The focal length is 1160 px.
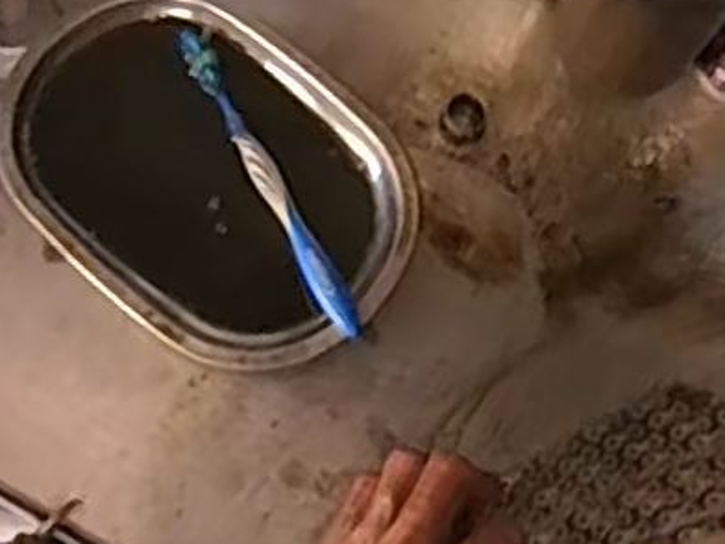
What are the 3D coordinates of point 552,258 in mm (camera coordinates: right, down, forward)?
(98, -7, 607)

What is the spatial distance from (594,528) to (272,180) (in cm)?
23.1

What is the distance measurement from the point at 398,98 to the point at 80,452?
243 millimetres

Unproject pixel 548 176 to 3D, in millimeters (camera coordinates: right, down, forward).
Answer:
(98, -50, 616)

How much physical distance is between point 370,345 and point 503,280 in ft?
0.254

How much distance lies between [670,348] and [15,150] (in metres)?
0.348

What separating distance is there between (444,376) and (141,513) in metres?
0.163

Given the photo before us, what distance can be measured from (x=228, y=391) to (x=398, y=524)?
0.386 ft

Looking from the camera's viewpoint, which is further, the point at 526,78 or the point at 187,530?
the point at 526,78

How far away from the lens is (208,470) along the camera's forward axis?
56.4cm

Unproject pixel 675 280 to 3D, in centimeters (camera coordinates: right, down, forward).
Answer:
(16.1, 0.4, 60.4)

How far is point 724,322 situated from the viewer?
0.600 m

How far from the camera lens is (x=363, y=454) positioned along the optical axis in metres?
0.573

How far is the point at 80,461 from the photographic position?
0.562 m

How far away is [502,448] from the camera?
57.8 cm

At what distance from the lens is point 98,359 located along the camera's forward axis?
1.898ft

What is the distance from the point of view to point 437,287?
0.601 meters

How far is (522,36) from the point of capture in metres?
0.626

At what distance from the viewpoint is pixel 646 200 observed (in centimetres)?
61.2
